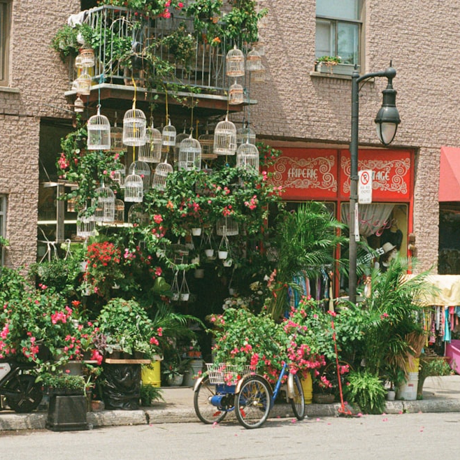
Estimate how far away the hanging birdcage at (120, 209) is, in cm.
1417.2
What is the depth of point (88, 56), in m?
13.85
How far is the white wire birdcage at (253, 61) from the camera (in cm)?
1499.2
